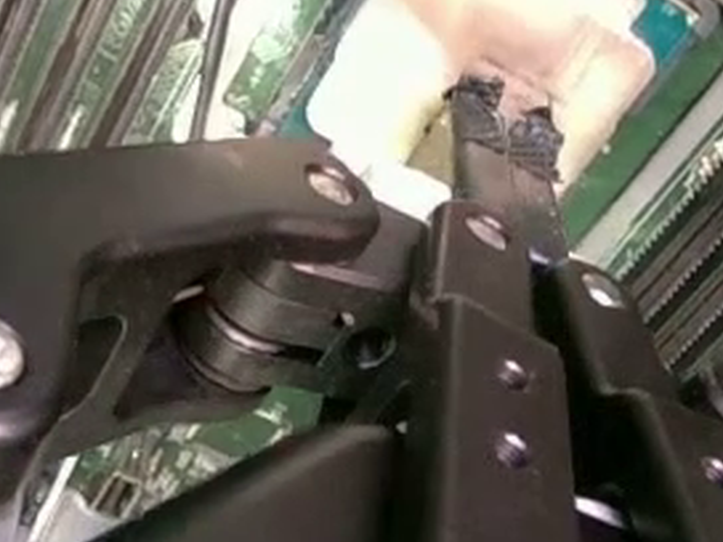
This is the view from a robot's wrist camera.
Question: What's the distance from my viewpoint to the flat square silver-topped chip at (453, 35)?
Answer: approximately 155 mm

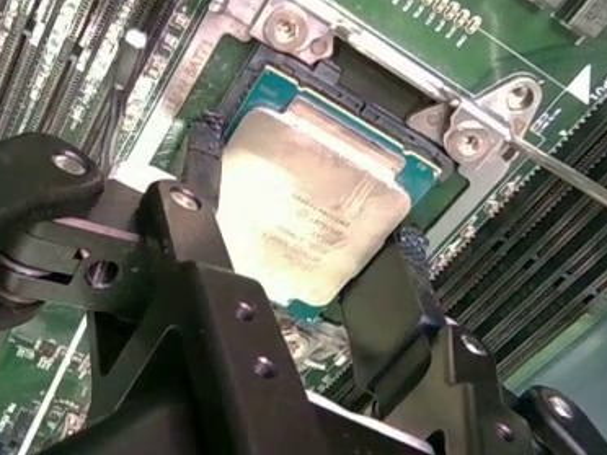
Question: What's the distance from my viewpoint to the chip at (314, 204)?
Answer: approximately 144 mm

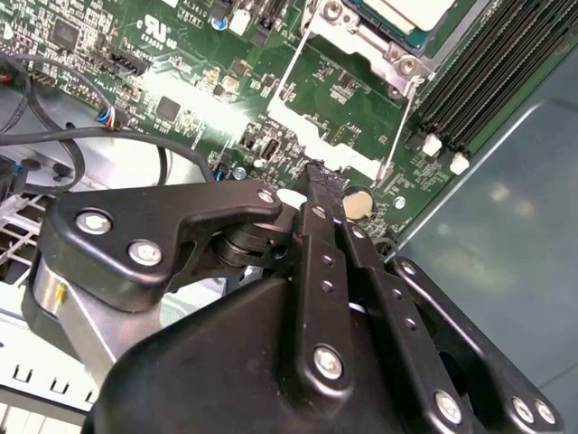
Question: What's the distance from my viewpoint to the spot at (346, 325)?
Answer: approximately 74 mm

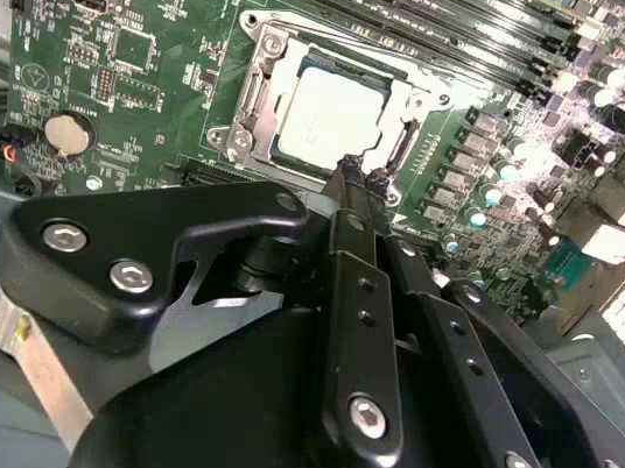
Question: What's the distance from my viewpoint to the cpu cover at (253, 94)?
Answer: approximately 210 mm

